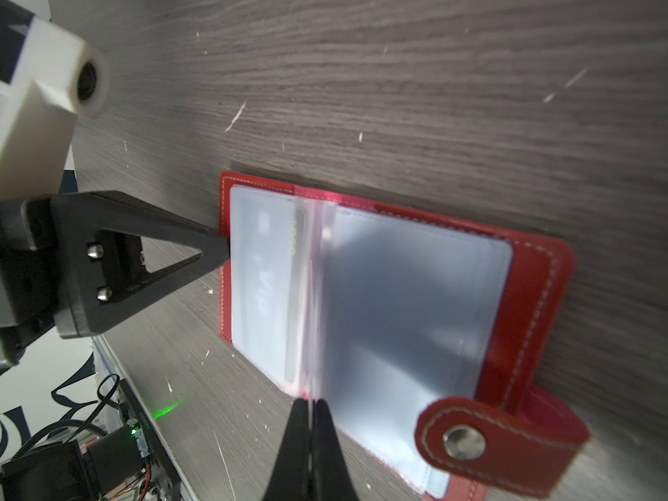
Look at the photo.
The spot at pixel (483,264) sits 8 cm from the camera.
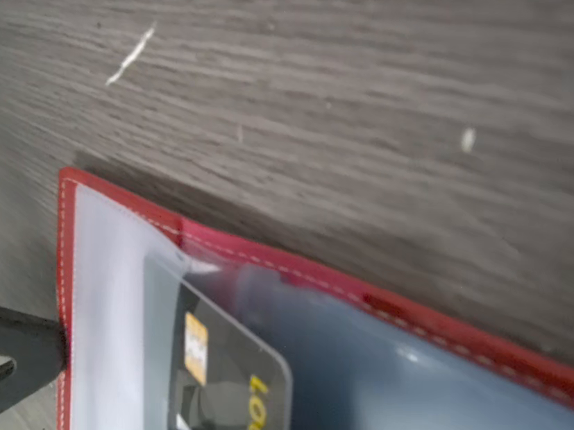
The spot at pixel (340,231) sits 8 cm from the camera.
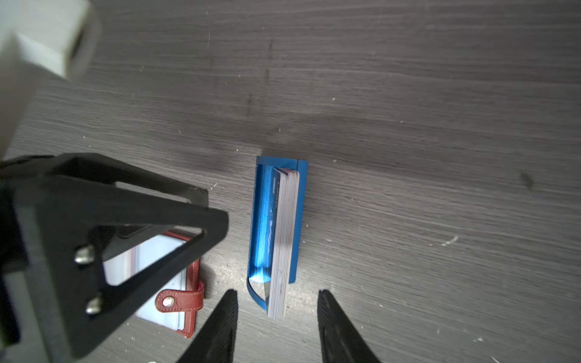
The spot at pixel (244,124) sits 19 cm from the camera.
